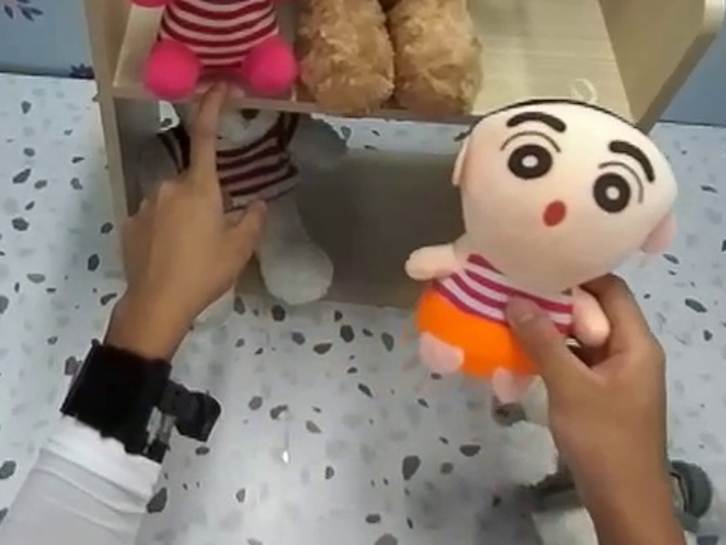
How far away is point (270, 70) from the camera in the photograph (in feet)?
1.823

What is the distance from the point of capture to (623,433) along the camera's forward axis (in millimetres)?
488

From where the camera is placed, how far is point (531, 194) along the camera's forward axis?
0.469m

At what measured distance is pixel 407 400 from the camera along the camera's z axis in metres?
0.797

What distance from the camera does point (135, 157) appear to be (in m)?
0.718

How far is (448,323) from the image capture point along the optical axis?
0.521 meters

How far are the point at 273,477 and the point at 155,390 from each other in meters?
0.264

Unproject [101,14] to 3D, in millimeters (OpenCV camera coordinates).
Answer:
(-174, -174, 505)

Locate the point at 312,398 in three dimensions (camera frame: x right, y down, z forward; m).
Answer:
(-0.049, 0.120, 0.783)

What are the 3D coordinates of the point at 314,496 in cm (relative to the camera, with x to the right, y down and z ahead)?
(-4.5, 19.7, 73.5)

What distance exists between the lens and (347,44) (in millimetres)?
537

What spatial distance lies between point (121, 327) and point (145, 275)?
0.128 ft

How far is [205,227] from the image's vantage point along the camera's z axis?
541 millimetres

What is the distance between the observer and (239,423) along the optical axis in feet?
2.485
